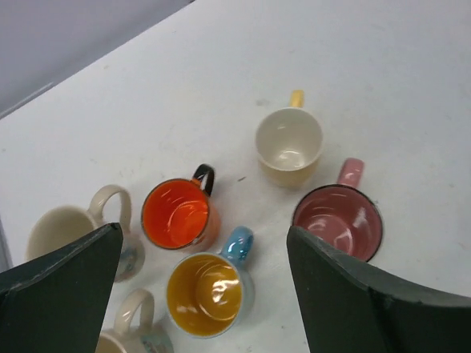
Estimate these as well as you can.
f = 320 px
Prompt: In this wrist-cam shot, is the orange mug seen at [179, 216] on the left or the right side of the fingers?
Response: left

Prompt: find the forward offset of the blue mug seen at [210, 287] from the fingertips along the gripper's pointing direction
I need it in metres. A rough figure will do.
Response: approx. 0.09 m

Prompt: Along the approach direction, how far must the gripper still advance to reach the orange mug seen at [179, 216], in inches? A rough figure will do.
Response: approx. 7 in

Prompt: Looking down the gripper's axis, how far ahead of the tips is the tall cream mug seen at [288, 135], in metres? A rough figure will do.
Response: approx. 0.24 m

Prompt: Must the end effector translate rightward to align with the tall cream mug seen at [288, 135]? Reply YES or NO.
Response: YES

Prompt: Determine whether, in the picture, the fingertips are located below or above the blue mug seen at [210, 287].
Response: above

